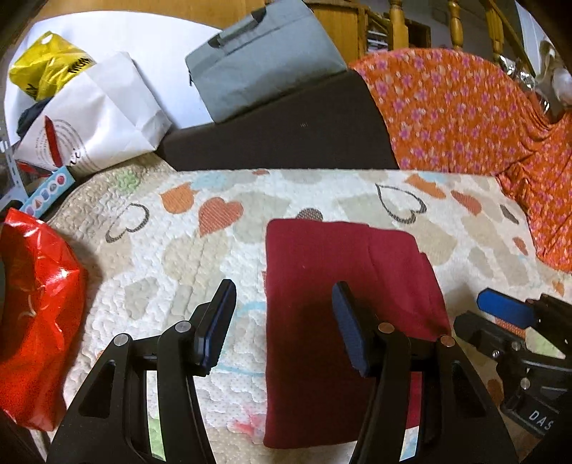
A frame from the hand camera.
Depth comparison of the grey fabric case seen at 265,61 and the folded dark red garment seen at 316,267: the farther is the grey fabric case.
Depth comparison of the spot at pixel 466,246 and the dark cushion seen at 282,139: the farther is the dark cushion seen at 282,139.
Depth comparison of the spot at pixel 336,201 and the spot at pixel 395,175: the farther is the spot at pixel 395,175.
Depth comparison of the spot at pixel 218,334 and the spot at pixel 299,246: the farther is the spot at pixel 299,246.
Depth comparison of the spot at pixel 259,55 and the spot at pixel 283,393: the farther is the spot at pixel 259,55.
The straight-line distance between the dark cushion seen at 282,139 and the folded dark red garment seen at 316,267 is 37 centimetres.
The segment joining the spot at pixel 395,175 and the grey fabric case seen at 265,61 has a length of 41 centimetres.
